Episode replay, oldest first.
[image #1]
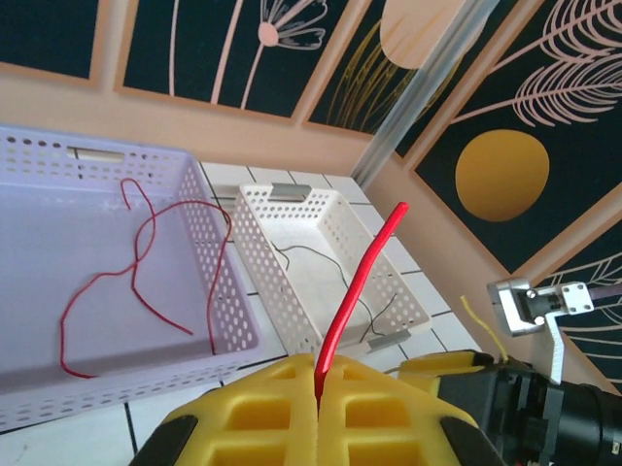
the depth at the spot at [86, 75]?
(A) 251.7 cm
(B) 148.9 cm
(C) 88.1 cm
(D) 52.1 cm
(D) 52.1 cm
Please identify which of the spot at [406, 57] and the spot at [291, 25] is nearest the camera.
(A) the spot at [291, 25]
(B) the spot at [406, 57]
(A) the spot at [291, 25]
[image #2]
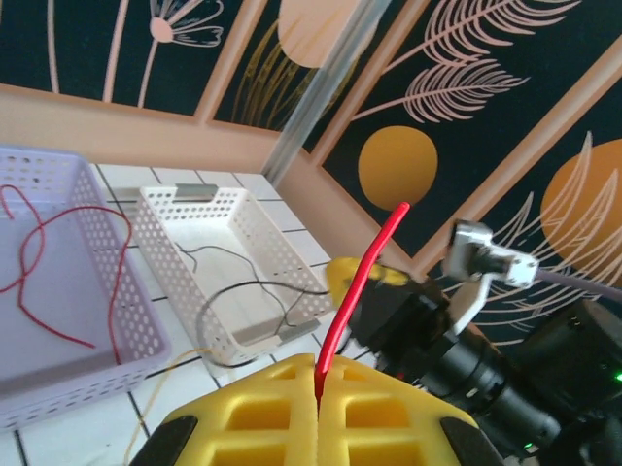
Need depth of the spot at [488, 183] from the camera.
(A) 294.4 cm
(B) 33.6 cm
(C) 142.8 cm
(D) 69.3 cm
(D) 69.3 cm
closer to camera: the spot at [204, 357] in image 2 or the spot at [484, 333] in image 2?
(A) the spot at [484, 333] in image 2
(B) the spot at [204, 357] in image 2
(B) the spot at [204, 357] in image 2
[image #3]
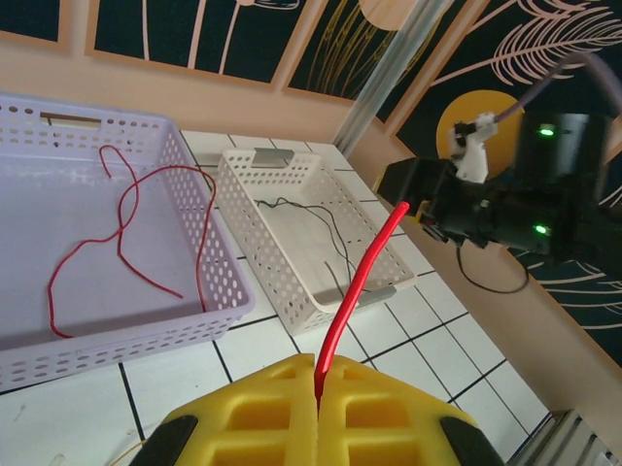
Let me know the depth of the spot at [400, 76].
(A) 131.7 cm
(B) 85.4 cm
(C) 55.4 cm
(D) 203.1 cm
(B) 85.4 cm
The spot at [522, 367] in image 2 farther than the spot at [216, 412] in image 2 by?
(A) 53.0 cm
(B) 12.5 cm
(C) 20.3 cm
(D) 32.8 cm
(C) 20.3 cm
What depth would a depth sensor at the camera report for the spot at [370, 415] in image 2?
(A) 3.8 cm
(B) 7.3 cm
(B) 7.3 cm
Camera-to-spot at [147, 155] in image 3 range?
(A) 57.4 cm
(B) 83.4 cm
(A) 57.4 cm
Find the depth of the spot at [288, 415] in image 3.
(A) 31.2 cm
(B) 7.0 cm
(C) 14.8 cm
(B) 7.0 cm
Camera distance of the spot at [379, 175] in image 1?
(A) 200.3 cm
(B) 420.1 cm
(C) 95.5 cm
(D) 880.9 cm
(C) 95.5 cm
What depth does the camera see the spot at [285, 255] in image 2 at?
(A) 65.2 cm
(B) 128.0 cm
(A) 65.2 cm
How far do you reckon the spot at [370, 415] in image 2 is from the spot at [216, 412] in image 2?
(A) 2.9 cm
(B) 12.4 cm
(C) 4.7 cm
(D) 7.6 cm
(A) 2.9 cm
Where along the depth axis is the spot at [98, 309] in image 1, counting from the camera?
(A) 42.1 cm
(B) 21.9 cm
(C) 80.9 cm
(A) 42.1 cm
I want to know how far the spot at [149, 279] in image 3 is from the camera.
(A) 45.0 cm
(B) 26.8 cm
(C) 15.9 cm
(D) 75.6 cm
(A) 45.0 cm
